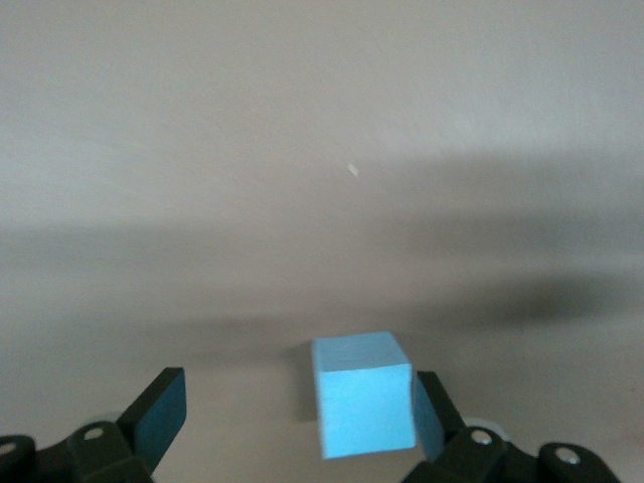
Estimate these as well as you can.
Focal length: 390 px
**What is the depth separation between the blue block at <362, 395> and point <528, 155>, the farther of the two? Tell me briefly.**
Compared with the blue block at <362, 395>, point <528, 155> is farther from the lens by 0.052 metres.

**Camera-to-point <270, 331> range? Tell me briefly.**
From the viewpoint of this photo, point <270, 331> is 0.285 metres away.

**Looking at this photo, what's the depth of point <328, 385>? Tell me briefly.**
The depth of point <328, 385> is 0.231 metres.

